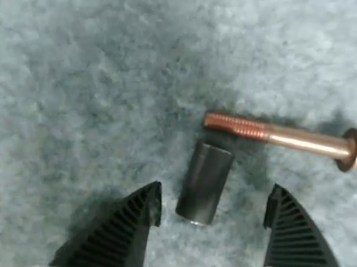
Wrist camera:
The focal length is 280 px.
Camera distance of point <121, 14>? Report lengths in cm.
I'd estimate 13.7 cm.
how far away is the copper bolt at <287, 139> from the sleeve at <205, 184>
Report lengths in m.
I'd say 0.042 m.
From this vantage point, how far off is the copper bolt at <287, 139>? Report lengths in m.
Estimated at 0.123 m.
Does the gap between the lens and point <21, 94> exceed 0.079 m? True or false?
true
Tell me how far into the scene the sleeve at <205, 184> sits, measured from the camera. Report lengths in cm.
12.2 cm or so.
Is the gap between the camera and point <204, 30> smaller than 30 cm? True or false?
true
